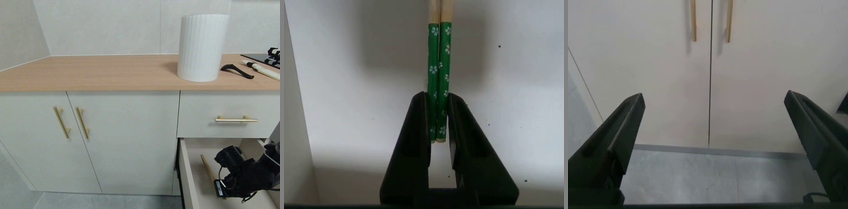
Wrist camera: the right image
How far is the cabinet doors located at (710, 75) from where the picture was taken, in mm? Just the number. 539
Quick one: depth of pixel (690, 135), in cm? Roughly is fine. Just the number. 70
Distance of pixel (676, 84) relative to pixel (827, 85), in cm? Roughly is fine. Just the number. 42
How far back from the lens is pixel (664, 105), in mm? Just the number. 612
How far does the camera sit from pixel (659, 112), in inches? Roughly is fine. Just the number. 25
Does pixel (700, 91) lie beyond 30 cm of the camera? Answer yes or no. yes
